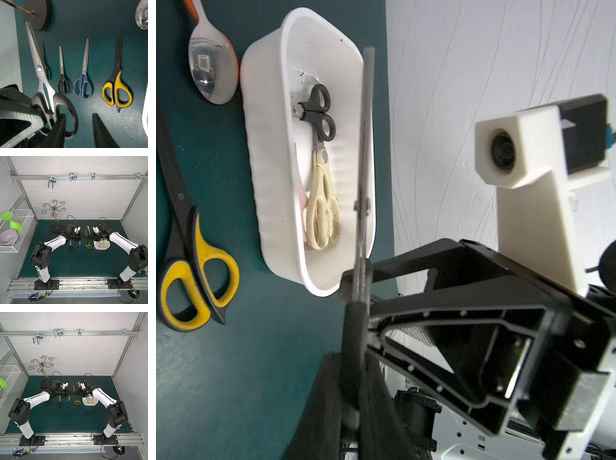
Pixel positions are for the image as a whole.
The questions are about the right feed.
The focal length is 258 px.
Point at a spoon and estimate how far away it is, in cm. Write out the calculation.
Pixel: (212, 68)
Edges: (188, 53), (234, 49)
Span in the image = √((234 - 188)² + (53 - 49)²) = 46 px
Physical span ≈ 3.5 cm
Depth = focal length × physical span / span in the image = 258 × 3.5 / 46 = 19.6 cm
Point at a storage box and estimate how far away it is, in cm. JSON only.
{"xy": [265, 159], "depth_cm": 21.7}
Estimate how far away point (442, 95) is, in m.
0.55
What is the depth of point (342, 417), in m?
0.07
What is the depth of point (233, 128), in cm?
22.6
